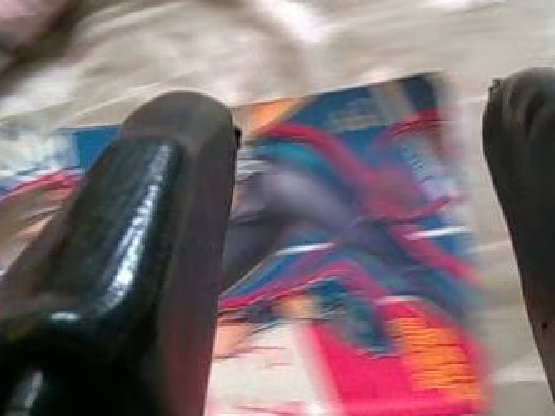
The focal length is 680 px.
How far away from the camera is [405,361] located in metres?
0.229

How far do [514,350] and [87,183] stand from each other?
203 millimetres

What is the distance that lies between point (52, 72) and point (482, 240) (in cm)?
25.1

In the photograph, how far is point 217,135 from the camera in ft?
0.274

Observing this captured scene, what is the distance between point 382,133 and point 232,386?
0.399 ft

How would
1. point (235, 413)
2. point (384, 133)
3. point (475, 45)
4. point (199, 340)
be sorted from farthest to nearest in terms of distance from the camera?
point (475, 45) → point (384, 133) → point (235, 413) → point (199, 340)

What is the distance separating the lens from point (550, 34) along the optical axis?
321mm

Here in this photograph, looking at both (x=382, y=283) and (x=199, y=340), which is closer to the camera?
(x=199, y=340)

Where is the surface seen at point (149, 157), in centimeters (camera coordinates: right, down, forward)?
(-1.3, -0.5, 7.0)

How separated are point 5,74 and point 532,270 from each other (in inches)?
14.08

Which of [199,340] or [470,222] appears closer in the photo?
[199,340]

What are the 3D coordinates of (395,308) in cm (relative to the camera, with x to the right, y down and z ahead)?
(4.3, 3.7, 24.1)

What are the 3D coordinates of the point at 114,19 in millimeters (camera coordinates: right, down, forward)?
(-92, -107, 393)

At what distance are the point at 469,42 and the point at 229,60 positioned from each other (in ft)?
0.406

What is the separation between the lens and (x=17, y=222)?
0.303 m

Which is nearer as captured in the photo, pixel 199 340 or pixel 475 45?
pixel 199 340

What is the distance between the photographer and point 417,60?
1.074 ft

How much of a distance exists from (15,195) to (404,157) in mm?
174

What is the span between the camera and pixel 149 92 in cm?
35.1

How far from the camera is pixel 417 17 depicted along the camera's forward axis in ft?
1.135

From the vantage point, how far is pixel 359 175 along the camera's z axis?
0.277m

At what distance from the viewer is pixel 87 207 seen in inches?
2.58

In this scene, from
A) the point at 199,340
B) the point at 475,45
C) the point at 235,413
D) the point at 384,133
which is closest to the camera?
the point at 199,340
